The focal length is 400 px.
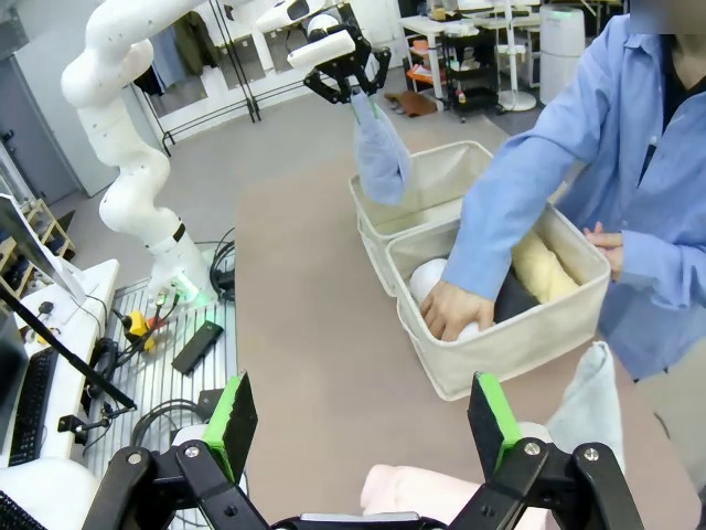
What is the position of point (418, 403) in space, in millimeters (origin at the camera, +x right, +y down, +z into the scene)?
(96, 191, 568)

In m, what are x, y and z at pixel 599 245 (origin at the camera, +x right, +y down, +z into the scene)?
(0.364, -0.043, 0.515)

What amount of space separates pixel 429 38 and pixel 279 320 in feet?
9.211

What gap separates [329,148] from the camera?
9.962ft

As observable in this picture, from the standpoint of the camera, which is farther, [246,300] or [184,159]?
[184,159]

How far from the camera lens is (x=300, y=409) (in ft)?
1.980

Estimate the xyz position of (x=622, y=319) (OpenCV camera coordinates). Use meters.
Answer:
(0.494, 0.082, 0.617)

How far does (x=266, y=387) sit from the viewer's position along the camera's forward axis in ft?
2.119

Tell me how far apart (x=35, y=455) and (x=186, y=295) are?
617 mm

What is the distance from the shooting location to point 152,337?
0.967 meters

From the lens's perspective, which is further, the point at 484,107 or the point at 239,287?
the point at 484,107

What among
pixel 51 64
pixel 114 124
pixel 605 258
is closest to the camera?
pixel 605 258

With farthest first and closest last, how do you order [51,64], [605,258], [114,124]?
[51,64]
[114,124]
[605,258]

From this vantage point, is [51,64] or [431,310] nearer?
[431,310]

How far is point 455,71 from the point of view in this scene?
9.056 ft

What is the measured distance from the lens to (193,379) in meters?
0.869

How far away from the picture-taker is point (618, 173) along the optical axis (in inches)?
21.25

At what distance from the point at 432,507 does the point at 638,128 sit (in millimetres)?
585

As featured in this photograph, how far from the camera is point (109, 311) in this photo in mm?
1072

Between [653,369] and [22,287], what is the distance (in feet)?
11.327

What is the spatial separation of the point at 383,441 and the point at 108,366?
2.520 feet

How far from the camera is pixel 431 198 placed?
0.842m

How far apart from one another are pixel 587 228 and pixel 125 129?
3.151 feet
